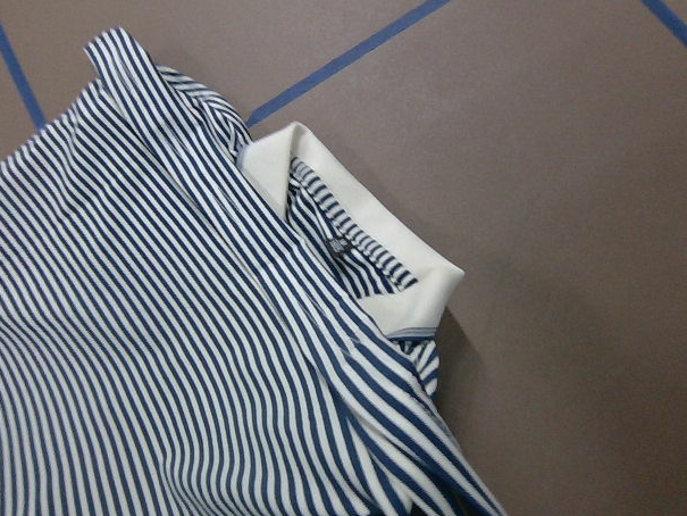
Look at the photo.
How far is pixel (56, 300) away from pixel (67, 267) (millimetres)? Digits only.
23

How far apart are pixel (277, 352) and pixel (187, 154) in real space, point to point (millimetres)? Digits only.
140

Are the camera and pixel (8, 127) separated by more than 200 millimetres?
yes

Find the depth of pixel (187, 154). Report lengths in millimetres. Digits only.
339

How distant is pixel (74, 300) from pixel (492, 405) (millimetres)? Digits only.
276

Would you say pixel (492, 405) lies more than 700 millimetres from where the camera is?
no

